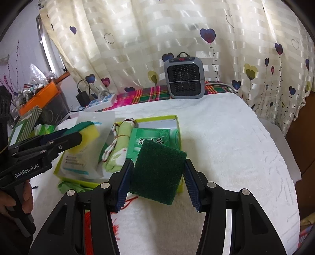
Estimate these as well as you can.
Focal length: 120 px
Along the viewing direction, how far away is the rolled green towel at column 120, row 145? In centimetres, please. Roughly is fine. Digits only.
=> 20
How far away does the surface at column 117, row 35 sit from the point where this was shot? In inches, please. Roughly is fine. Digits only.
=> 13
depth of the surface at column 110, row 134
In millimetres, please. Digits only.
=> 265
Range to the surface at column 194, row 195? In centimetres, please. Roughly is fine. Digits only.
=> 8
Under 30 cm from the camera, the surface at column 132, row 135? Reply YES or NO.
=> YES
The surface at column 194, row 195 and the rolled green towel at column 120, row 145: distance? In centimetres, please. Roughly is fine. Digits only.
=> 15
